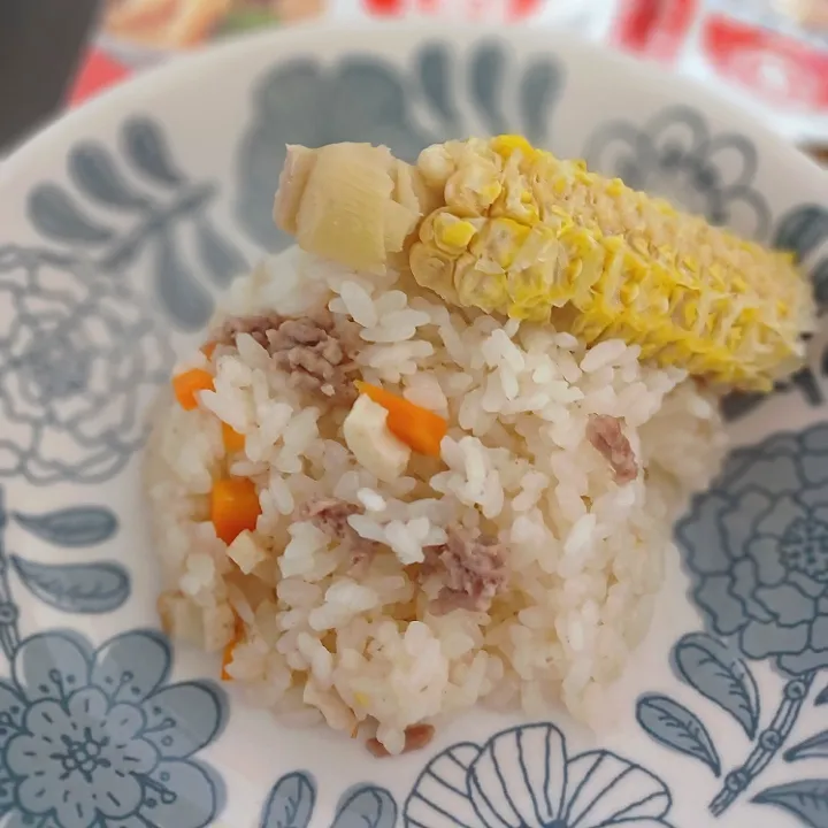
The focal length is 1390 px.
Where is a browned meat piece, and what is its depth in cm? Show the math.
Position in the image: (304, 351)
Opposite edges: (229, 319), (357, 391)
Span in pixels = sqrt((357 - 229)**2 + (391 - 319)**2) = 147 px
True span ~ 3.3 cm
Distance = focal length * true span / span in pixels = 1390 * 3.3 / 147 = 31.2 cm
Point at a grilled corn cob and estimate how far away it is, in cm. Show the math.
Position in the image: (559, 251)
Opposite edges: (283, 177), (807, 324)
Span in pixels = sqrt((807 - 283)**2 + (324 - 177)**2) = 544 px
True span ~ 11.8 cm
Distance = focal length * true span / span in pixels = 1390 * 11.8 / 544 = 30.2 cm
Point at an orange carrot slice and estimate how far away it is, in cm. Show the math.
Position in the image: (408, 420)
Opposite edges: (358, 382), (439, 444)
Span in pixels = sqrt((439 - 358)**2 + (444 - 382)**2) = 102 px
True span ~ 2.3 cm
Distance = focal length * true span / span in pixels = 1390 * 2.3 / 102 = 31.3 cm
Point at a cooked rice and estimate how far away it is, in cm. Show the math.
Position in the image: (473, 482)
Opposite edges: (155, 537), (712, 473)
Span in pixels = sqrt((712 - 155)**2 + (537 - 473)**2) = 561 px
True span ~ 12.5 cm
Distance = focal length * true span / span in pixels = 1390 * 12.5 / 561 = 31.0 cm
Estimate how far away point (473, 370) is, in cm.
31.3
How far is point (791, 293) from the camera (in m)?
0.337
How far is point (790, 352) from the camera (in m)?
0.330
